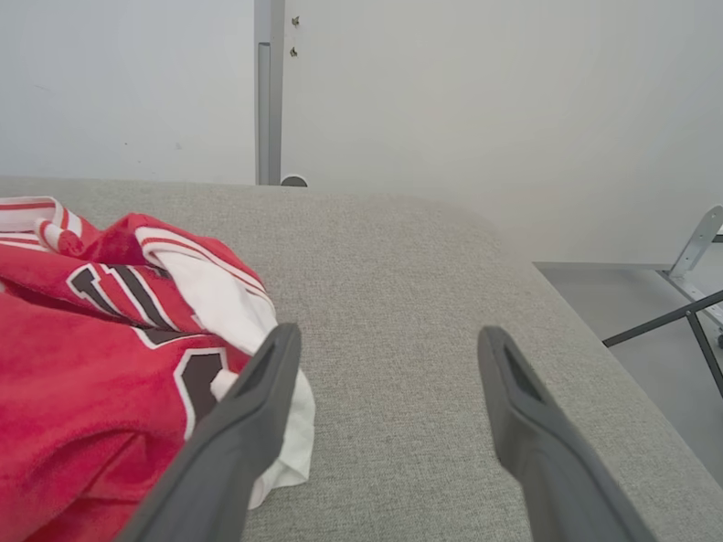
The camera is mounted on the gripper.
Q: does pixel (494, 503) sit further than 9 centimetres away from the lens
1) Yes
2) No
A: 1
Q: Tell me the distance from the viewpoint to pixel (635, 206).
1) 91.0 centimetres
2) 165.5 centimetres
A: 1
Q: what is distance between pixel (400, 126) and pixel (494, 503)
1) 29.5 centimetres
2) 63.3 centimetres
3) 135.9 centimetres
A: 2
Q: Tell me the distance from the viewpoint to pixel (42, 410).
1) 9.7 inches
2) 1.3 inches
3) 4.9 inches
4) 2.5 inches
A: 3
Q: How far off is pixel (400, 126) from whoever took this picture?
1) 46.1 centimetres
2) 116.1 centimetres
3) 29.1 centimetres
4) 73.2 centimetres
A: 4
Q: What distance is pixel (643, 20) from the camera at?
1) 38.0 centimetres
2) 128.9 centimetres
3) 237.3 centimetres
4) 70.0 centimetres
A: 4
